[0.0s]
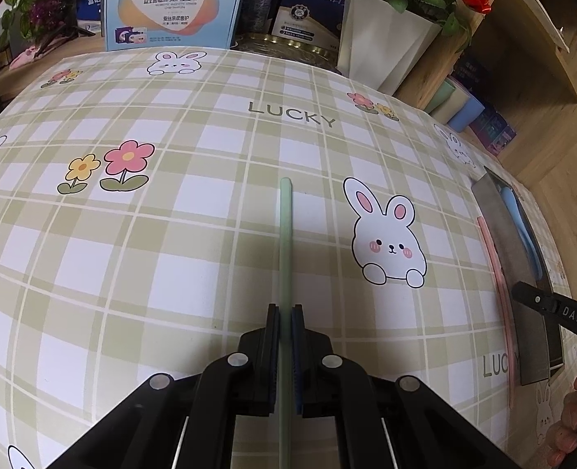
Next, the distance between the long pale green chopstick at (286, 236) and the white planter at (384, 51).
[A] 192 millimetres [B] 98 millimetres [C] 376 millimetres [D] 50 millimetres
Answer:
C
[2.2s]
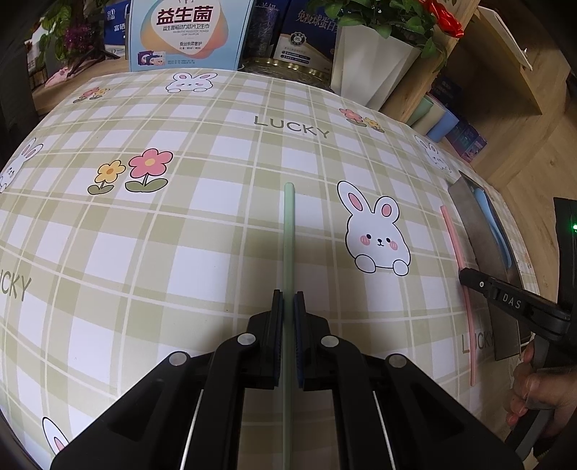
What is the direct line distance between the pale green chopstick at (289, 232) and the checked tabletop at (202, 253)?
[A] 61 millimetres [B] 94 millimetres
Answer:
A
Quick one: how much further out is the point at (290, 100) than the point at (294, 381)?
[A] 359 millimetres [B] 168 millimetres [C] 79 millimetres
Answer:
B
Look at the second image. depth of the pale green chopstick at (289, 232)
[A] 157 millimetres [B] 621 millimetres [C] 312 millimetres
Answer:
A
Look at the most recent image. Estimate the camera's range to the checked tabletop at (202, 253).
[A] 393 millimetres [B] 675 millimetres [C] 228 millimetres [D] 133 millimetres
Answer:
D
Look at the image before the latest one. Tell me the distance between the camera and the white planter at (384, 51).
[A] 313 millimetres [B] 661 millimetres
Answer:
A
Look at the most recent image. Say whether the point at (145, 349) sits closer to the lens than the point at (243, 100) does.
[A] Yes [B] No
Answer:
A
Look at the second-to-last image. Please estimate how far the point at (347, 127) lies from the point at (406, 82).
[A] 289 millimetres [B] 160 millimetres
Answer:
A
